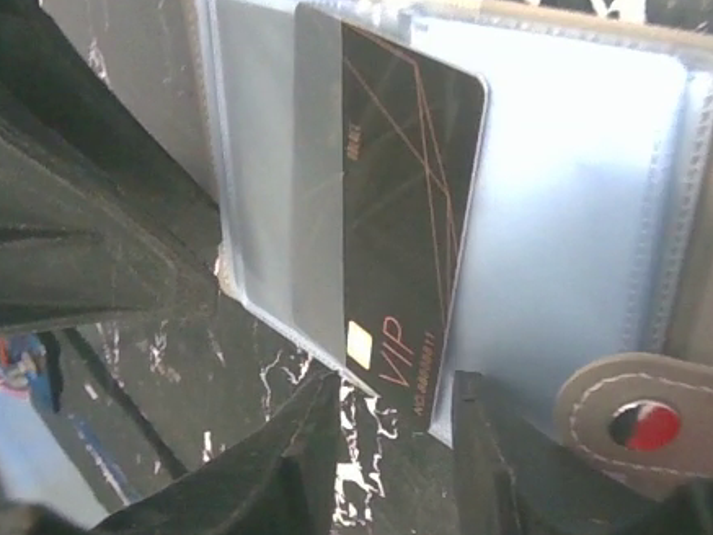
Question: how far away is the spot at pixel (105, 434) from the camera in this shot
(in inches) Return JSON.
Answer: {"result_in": 16.7}

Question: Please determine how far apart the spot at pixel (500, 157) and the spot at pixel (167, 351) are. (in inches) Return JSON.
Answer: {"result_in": 8.6}

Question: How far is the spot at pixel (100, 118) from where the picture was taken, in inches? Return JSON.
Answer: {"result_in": 7.8}

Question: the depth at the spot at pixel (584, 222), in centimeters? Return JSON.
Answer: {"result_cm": 11.4}

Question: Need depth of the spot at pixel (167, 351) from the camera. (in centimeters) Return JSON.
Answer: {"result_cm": 30.5}

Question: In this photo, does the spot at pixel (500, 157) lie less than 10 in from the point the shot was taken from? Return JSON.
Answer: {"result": true}

